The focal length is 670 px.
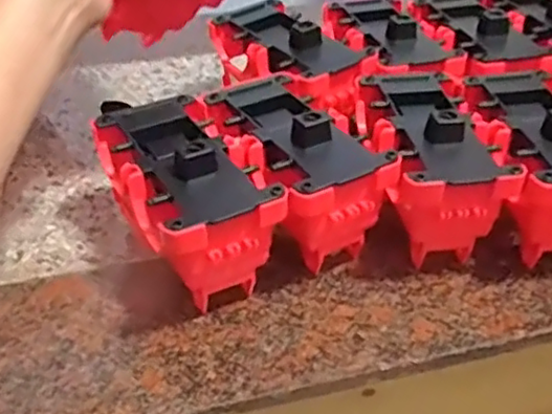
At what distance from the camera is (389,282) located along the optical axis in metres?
0.47

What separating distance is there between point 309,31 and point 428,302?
0.814 feet

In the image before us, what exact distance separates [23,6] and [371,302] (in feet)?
0.91

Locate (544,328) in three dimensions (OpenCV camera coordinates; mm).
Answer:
(177, 80, 432)

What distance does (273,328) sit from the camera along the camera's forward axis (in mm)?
433

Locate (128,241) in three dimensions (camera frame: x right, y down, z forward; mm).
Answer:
(-111, 26, 506)

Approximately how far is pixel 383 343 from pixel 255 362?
83mm

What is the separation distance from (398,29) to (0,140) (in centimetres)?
35.8

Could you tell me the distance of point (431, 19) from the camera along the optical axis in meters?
0.62

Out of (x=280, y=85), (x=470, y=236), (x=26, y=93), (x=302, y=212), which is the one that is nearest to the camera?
(x=26, y=93)

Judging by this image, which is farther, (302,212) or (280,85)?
(280,85)

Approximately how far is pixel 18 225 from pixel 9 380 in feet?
0.49

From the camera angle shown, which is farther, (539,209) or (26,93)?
(539,209)

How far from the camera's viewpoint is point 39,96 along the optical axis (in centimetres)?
36.6

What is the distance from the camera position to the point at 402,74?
1.730 feet

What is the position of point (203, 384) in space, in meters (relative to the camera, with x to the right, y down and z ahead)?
(-0.043, 0.106, 0.398)

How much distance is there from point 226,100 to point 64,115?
22.1 cm

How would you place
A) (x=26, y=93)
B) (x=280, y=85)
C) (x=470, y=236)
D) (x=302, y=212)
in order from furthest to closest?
(x=280, y=85) → (x=470, y=236) → (x=302, y=212) → (x=26, y=93)

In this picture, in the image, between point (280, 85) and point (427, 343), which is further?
point (280, 85)

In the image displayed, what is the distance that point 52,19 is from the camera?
0.37 m

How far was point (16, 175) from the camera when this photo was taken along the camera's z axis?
22.19 inches

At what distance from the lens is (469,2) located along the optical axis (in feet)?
2.13

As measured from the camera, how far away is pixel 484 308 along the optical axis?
44.6 cm
